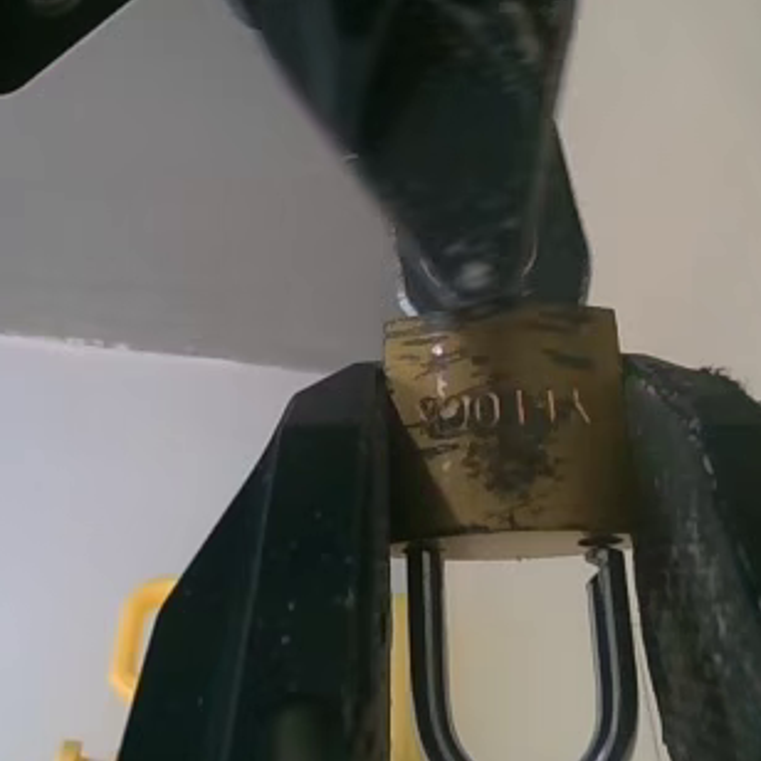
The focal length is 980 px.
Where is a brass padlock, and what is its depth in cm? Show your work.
Pixel: (505, 396)
Endpoints: (500, 313), (515, 557)
Size in pixels = sqrt((515 - 500)^2 + (557 - 313)^2) = 244 px
Actual size ≈ 2.3 cm
Depth = focal length * actual size / size in pixels = 980 * 2.3 / 244 = 9.2 cm
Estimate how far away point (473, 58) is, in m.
0.081
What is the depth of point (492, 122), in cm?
8.6
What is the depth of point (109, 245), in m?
0.816
